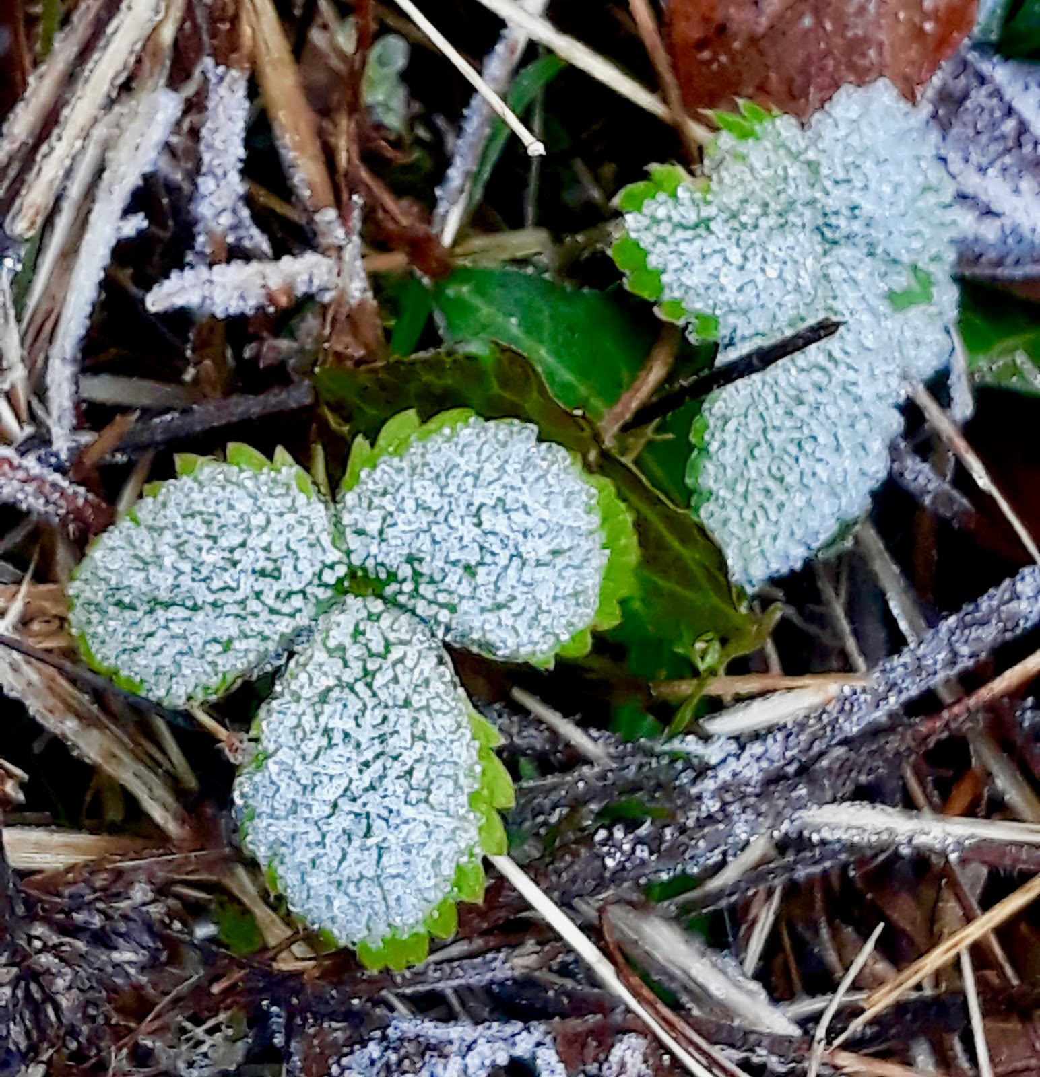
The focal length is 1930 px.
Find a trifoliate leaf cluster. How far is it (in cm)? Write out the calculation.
Location: (373, 662)
Edges: (291, 907), (434, 420)
Size in pixels = √((434 - 291)² + (907 - 420)²) = 508 px
True size ≈ 4.0 cm
Depth = focal length × true size / size in pixels = 1930 × 4.0 / 508 = 15.2 cm
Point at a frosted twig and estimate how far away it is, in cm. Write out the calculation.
Location: (100, 251)
Edges: (57, 452), (154, 93)
Size in pixels = √((154 - 57)² + (452 - 93)²) = 372 px
True size ≈ 3.1 cm
Depth = focal length × true size / size in pixels = 1930 × 3.1 / 372 = 16.1 cm
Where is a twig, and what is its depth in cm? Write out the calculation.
Location: (733, 369)
Edges: (630, 423), (840, 323)
Size in pixels = √((840 - 630)² + (423 - 323)²) = 233 px
True size ≈ 1.9 cm
Depth = focal length × true size / size in pixels = 1930 × 1.9 / 233 = 15.7 cm
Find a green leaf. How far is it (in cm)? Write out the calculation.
Location: (523, 394)
Edges: (319, 369), (756, 620)
Size in pixels = √((756 - 319)² + (620 - 369)²) = 504 px
True size ≈ 4.1 cm
Depth = focal length × true size / size in pixels = 1930 × 4.1 / 504 = 15.7 cm
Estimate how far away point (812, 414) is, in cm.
16.0
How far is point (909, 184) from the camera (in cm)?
16.1
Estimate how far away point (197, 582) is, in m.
0.150
